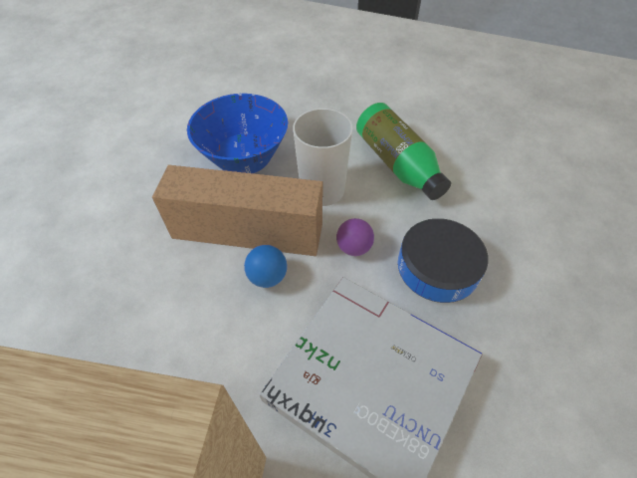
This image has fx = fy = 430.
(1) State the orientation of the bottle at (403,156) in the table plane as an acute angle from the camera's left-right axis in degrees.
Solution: 61 degrees
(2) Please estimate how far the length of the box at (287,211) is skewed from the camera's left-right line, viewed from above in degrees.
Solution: 9 degrees
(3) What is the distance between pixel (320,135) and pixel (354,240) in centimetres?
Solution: 13.4 cm
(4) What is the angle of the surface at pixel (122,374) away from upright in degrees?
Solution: 89 degrees
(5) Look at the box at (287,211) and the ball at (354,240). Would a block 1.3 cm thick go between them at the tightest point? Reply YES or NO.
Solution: YES
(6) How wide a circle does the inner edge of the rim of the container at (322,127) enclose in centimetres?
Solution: 5.8 cm
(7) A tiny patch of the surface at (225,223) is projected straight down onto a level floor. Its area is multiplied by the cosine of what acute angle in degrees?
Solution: 90 degrees
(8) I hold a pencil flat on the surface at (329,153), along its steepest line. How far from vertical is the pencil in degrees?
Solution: 3 degrees
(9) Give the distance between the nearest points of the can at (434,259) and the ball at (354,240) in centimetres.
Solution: 2.8 cm
